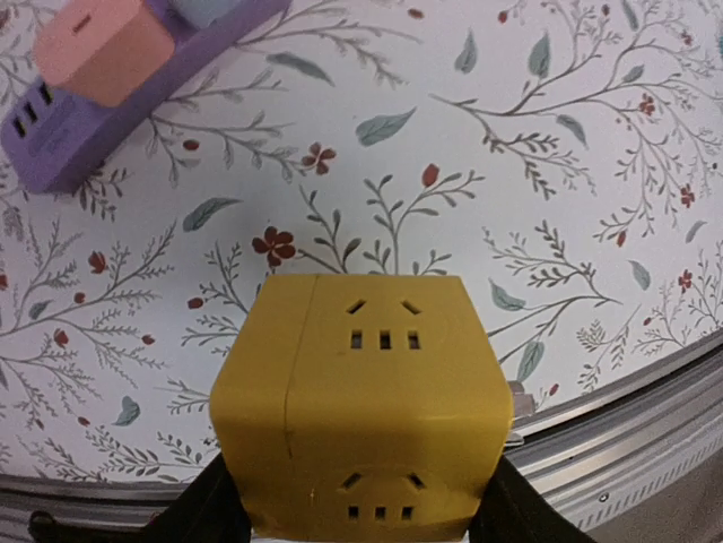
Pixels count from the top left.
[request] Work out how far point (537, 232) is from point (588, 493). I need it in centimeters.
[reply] About 23.3cm.
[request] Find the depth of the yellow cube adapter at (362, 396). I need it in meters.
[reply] About 0.066m.
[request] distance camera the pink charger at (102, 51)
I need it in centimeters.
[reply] About 9.4cm.
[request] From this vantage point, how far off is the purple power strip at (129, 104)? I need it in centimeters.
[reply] About 13.6cm.
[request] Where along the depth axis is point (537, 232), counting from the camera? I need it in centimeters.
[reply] About 19.4cm.
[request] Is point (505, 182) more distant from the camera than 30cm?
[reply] Nope.
